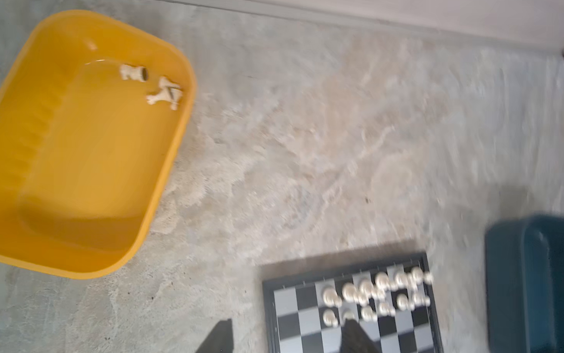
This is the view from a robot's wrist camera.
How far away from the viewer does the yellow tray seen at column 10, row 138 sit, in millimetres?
272
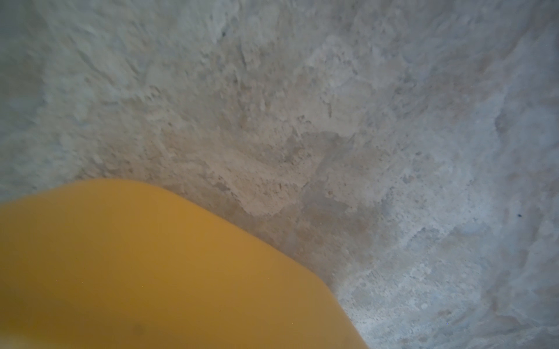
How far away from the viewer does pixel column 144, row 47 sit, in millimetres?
64
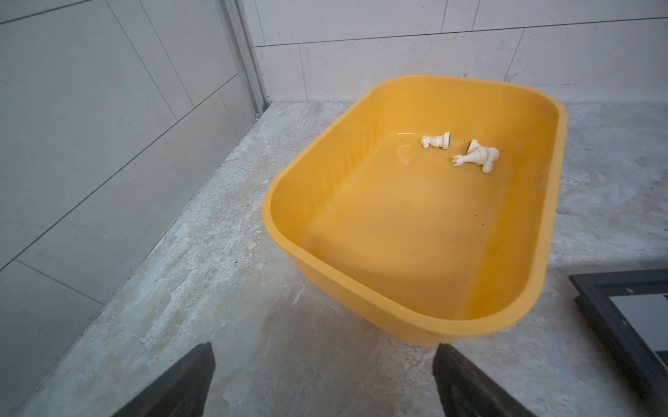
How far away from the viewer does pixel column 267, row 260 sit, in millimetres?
209
